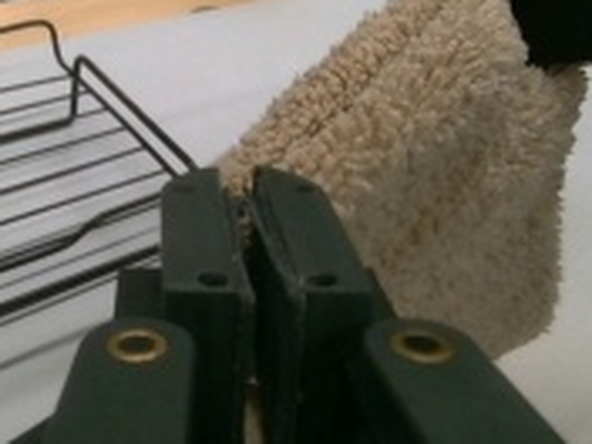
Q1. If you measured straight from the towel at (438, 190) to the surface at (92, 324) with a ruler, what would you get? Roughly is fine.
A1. 7 inches.

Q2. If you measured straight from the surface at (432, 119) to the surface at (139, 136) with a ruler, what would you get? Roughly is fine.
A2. 11 inches.

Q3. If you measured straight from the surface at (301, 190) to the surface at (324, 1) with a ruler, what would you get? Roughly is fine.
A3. 21 inches.

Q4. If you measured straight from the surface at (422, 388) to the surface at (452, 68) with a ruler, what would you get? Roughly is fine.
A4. 4 inches.

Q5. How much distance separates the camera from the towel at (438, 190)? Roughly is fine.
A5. 6 inches.

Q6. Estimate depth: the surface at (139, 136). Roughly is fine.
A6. 16 inches.

